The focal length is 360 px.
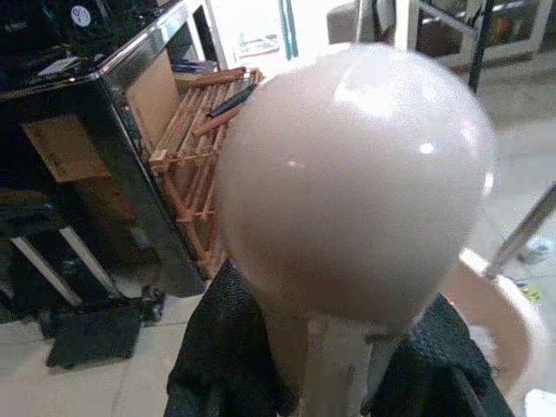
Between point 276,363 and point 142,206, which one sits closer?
point 276,363

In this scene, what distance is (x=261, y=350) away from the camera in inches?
2.40

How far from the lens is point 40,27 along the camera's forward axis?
0.931 metres

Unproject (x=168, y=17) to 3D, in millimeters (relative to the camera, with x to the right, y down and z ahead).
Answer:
(-332, -553, 1026)

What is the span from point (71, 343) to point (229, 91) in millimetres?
822

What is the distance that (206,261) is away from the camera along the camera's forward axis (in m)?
1.019

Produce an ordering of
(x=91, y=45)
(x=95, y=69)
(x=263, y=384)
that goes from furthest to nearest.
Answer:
1. (x=91, y=45)
2. (x=95, y=69)
3. (x=263, y=384)

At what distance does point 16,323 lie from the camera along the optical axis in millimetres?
1089

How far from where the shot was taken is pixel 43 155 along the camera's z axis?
852 millimetres

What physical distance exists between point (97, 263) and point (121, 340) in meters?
0.209

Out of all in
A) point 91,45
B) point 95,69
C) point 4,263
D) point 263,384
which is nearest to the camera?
point 263,384

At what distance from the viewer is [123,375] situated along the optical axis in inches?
35.34

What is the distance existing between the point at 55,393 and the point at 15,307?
361 millimetres

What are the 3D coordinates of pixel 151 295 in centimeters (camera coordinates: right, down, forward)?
(-36.1, 24.0, 98.1)

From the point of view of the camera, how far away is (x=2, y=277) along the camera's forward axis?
1.072m

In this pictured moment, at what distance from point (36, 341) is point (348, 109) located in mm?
1274

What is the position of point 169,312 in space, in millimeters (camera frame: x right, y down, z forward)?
(-323, 296, 1018)

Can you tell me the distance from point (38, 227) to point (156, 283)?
1.277 ft

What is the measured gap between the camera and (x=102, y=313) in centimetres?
98.2

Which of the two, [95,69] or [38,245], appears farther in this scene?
[38,245]

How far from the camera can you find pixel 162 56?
1.070m

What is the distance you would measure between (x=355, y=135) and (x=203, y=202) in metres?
0.955

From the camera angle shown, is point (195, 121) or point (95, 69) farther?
point (195, 121)
